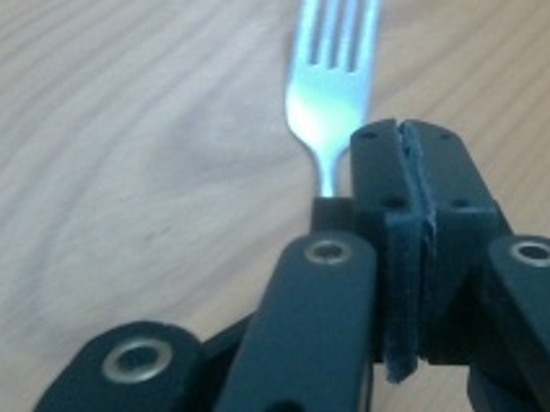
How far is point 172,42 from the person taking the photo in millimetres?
159

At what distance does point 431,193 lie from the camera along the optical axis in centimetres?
7.7

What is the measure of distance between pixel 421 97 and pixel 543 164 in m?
0.05

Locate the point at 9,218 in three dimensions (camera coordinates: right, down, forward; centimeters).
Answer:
(-6.0, 0.3, 13.9)

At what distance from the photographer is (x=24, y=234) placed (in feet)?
0.46

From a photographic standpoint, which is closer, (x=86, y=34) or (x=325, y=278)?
(x=325, y=278)

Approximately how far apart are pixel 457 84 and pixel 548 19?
50 mm

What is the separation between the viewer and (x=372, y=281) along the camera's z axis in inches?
2.79

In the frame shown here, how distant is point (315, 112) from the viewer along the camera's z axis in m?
0.16

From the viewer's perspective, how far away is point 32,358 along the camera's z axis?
132 mm

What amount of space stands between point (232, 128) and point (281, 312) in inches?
3.78

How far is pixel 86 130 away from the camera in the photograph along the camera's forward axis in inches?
5.84

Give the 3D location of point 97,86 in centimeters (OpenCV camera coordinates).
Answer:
(-4.4, -3.0, 15.2)

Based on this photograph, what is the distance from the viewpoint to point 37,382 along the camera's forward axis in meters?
0.13

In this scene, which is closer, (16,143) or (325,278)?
(325,278)

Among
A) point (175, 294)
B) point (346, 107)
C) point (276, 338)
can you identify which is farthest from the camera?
point (346, 107)

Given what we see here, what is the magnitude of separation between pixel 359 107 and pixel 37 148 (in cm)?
8.5

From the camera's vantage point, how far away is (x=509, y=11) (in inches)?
7.32

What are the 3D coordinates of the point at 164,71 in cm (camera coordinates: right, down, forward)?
(-2.9, -3.6, 15.6)

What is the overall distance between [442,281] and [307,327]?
2.4cm

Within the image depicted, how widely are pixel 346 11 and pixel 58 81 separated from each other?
84mm

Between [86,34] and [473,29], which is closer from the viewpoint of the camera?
[86,34]

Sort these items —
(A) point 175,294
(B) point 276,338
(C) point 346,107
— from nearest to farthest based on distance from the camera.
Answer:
(B) point 276,338, (A) point 175,294, (C) point 346,107
